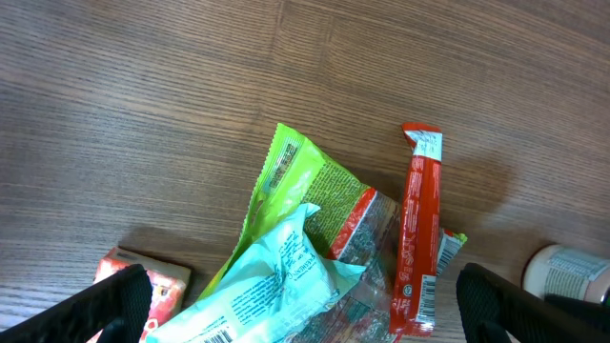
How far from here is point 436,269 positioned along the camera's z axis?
214 millimetres

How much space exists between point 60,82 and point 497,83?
0.317 metres

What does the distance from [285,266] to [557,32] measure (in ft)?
0.979

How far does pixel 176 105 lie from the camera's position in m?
0.204

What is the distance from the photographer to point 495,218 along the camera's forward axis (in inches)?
10.61

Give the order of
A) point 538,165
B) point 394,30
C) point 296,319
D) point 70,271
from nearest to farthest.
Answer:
1. point 296,319
2. point 70,271
3. point 394,30
4. point 538,165

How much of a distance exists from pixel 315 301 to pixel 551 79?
275 millimetres

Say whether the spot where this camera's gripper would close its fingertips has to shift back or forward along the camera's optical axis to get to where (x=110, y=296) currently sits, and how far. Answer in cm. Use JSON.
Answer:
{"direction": "back", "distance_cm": 1.9}

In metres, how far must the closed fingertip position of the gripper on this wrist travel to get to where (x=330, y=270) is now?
0.108

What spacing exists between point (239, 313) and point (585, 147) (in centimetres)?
33.2

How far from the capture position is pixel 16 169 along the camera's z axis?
188mm

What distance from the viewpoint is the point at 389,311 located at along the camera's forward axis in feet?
0.718

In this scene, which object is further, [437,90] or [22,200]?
[437,90]

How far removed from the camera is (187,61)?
0.202m

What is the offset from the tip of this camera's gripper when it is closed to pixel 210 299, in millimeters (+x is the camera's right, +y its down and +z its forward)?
(-53, 38, 78)

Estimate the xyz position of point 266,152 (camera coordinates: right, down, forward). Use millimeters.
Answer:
(-28, -14, 220)

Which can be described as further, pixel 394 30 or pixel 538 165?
pixel 538 165

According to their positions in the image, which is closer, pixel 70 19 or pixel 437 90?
pixel 70 19

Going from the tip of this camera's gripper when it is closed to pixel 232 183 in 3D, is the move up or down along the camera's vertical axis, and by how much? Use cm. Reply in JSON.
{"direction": "up", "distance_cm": 2.6}

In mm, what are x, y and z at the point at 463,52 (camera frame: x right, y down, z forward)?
(126, -95, 245)

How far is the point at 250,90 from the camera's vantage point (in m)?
0.213

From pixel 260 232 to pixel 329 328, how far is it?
8.9cm

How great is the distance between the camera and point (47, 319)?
62 millimetres

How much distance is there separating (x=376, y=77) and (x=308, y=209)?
11.7 cm

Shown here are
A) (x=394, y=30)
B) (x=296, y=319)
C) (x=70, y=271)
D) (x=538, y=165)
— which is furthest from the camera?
(x=538, y=165)

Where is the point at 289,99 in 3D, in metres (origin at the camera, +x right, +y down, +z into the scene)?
(-0.012, -0.051, 0.219)

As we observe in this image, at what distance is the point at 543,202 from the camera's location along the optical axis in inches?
11.00
